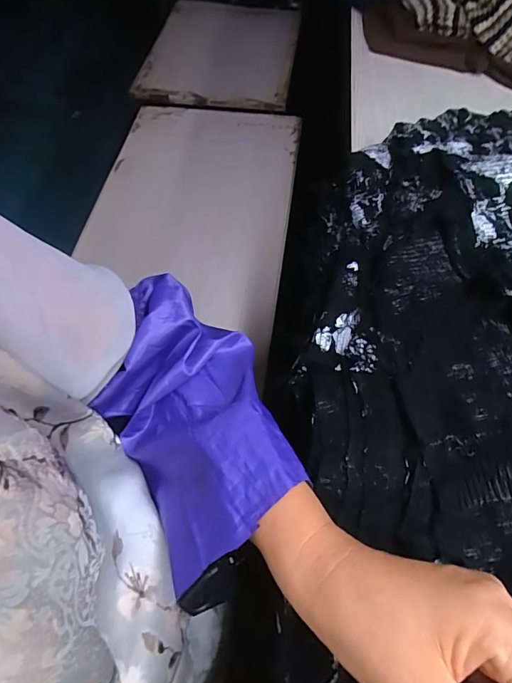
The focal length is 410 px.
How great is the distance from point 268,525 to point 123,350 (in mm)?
126

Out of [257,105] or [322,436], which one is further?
[257,105]

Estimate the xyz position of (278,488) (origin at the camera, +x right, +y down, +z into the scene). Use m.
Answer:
(0.013, 0.075, 0.209)

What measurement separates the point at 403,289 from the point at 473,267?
0.168 feet

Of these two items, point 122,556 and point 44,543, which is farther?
point 122,556

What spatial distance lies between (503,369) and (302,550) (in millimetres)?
162

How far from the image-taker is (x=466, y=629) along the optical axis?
148mm

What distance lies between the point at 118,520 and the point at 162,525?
29 mm

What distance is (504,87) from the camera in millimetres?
527

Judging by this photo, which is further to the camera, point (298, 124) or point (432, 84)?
point (298, 124)

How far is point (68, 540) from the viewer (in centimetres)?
18.6

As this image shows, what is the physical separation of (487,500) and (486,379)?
0.07 meters

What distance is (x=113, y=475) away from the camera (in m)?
0.28

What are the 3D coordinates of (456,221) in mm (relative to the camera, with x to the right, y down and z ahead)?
(153, -90, 297)

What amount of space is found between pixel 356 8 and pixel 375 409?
0.67 m

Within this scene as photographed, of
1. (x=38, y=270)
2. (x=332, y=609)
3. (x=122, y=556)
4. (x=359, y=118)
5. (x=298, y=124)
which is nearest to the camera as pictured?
(x=332, y=609)

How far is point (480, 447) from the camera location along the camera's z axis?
8.83 inches

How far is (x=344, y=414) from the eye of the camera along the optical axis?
284 millimetres

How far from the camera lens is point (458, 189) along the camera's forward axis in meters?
0.30

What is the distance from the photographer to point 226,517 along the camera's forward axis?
22.2 centimetres

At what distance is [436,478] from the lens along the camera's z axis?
233 mm

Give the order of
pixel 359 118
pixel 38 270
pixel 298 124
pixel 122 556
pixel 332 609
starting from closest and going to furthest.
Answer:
pixel 332 609, pixel 38 270, pixel 122 556, pixel 359 118, pixel 298 124

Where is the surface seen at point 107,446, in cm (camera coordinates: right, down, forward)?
(-8.9, 6.5, 26.6)
